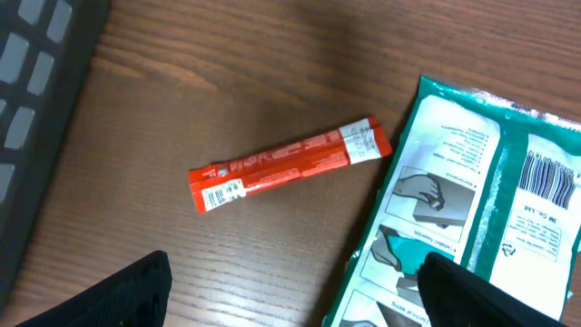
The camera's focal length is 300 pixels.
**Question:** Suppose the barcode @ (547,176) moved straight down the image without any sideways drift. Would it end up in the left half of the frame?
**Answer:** no

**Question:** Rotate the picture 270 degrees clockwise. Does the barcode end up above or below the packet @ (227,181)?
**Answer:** above

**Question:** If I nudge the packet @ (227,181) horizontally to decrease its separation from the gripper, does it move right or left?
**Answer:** right

